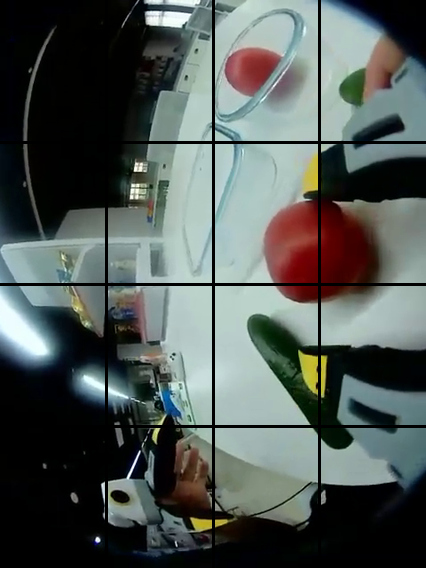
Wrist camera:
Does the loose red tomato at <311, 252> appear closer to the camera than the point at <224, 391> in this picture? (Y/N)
Y
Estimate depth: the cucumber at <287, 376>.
approximately 12.7 cm
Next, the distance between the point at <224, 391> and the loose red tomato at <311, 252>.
approximately 33.6 cm
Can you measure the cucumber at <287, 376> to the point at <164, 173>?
approximately 252.6 cm
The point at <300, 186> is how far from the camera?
approximately 14.5 cm
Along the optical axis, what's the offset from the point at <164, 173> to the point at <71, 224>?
approximately 52.4 cm
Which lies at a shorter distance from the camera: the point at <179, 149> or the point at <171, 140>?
the point at <179, 149>
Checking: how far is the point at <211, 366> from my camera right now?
approximately 37.9 cm
